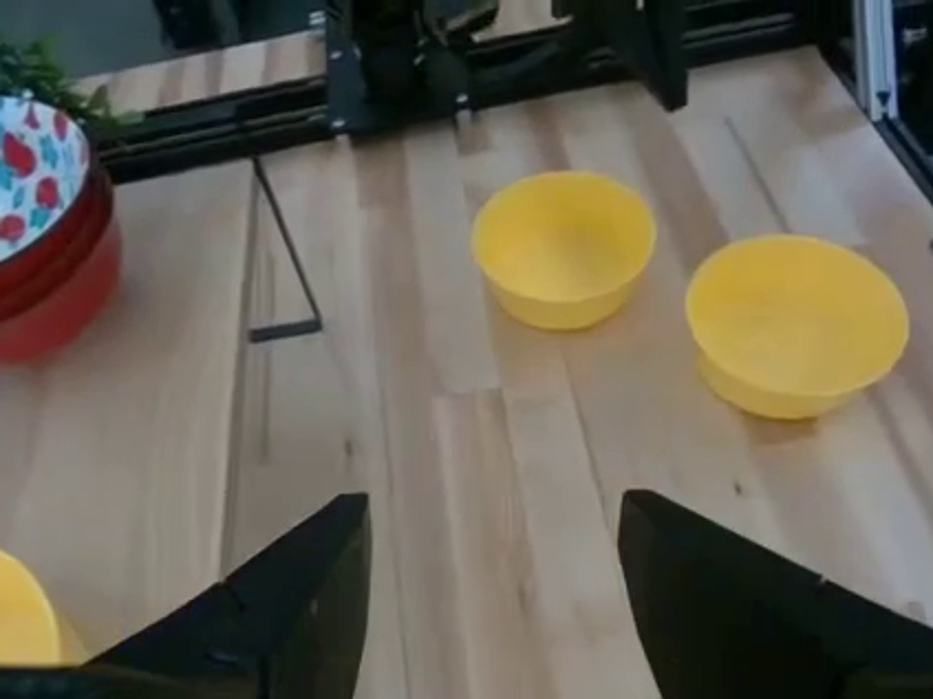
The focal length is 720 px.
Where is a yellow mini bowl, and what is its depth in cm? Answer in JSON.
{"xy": [561, 232], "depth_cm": 51.4}
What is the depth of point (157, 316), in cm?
34.0
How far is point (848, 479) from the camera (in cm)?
39.7
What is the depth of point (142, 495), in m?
0.285
